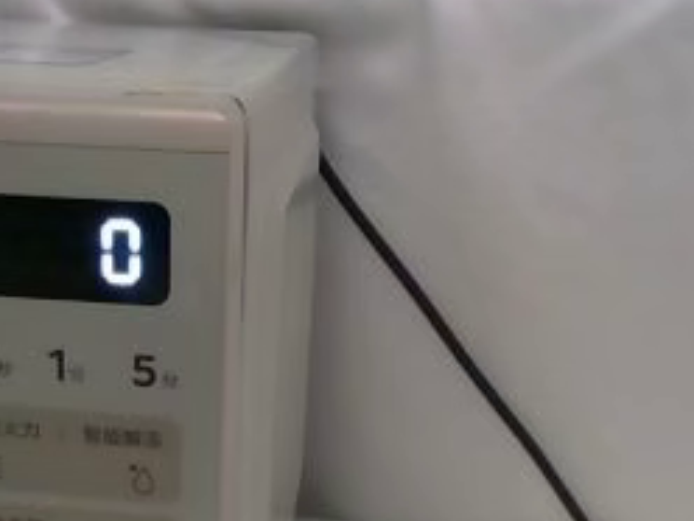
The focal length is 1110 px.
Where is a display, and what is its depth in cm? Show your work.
Location: (40, 247)
Edge pixels: (53, 297), (58, 196)
Apparent size = sqrt((58 - 53)^2 + (297 - 196)^2) = 101 px
Physical size ≈ 2.4 cm
Distance = focal length * physical size / apparent size = 1110 * 2.4 / 101 = 26.4 cm
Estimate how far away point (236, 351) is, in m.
0.263
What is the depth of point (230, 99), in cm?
24.8
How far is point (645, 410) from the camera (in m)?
0.575
